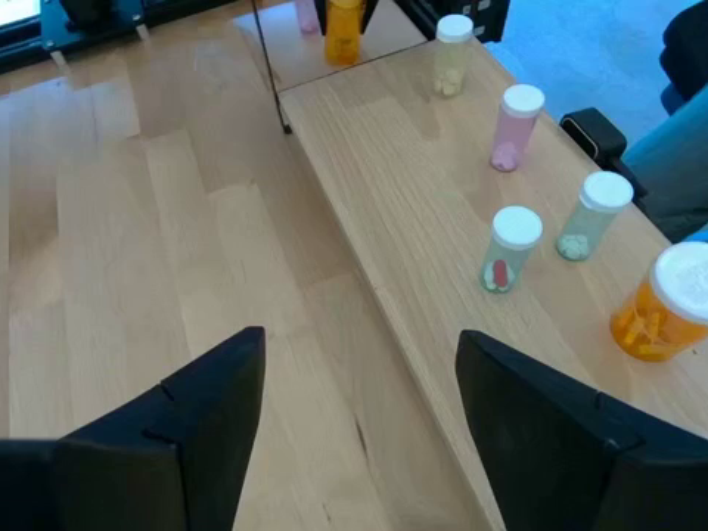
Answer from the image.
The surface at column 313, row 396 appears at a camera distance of 13 inches.
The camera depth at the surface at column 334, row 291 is 15 inches.
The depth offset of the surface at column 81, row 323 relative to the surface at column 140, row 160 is -4 inches.
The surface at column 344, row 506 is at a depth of 12 inches.
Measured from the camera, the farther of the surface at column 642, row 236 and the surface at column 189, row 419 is the surface at column 642, row 236.
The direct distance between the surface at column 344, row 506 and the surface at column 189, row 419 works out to 11 inches.
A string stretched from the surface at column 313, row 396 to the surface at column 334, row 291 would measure 3 inches.
